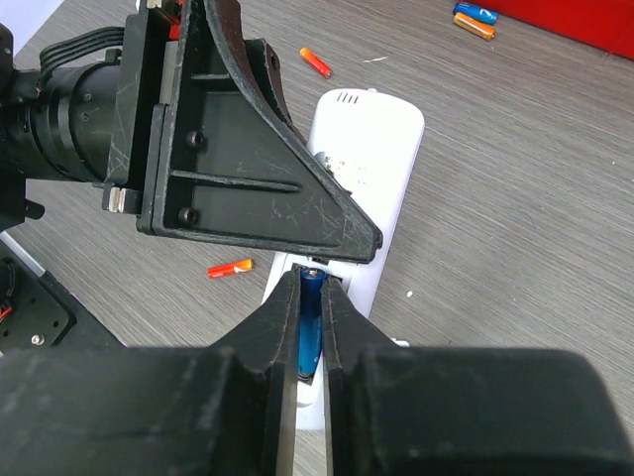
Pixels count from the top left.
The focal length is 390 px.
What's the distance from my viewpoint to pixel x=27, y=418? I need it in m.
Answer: Approximately 0.031 m
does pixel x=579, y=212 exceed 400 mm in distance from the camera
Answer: No
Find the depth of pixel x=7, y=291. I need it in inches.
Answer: Approximately 14.9 in
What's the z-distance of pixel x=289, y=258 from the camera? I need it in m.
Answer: Approximately 0.156 m
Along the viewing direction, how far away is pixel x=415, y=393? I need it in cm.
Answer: Approximately 3.3 cm
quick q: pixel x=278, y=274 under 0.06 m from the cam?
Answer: No
